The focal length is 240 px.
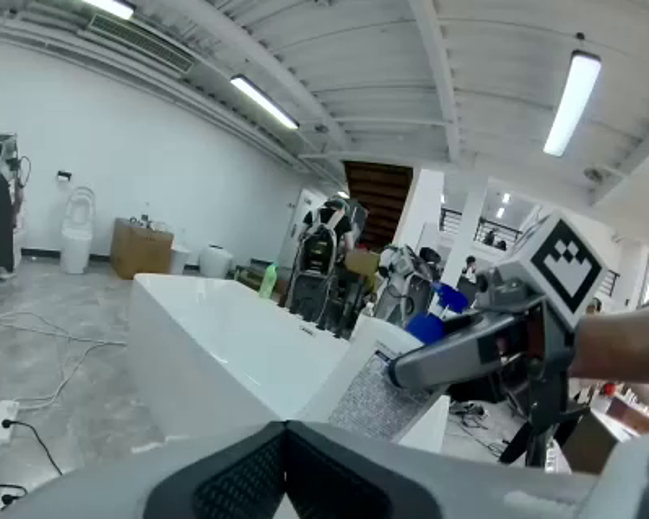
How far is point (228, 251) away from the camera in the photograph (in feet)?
14.957

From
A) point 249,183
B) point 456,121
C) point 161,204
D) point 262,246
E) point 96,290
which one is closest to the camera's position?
point 96,290

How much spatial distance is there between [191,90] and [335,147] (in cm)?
251.3

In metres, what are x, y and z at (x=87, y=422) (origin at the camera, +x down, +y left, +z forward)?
(0.663, 0.999, 0.610)

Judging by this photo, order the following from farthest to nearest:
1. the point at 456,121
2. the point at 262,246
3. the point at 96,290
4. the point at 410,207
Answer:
the point at 262,246 > the point at 410,207 > the point at 456,121 > the point at 96,290

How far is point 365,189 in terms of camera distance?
4.920 meters

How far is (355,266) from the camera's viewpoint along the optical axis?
12.529 ft

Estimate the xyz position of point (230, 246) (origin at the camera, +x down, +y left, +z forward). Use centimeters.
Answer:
(-28.6, 181.3, 457.4)

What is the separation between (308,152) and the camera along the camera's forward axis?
4671 millimetres

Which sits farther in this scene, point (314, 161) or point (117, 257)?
point (314, 161)

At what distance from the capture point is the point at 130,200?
9.375 feet

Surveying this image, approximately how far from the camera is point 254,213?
4.926 m

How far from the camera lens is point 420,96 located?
100.77 inches

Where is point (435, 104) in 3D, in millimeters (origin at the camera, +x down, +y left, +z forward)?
(-1782, -1283, 2599)

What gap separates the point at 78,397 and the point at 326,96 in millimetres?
3858

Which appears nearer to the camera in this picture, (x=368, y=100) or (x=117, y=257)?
(x=117, y=257)

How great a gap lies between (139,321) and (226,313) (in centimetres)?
62.8

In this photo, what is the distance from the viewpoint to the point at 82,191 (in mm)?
2115

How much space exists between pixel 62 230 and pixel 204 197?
226.3 centimetres

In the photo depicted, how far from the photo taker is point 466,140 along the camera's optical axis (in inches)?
116.60

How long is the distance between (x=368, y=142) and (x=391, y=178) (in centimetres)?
78.0

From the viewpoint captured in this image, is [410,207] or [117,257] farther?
[410,207]

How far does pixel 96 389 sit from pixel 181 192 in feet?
11.119
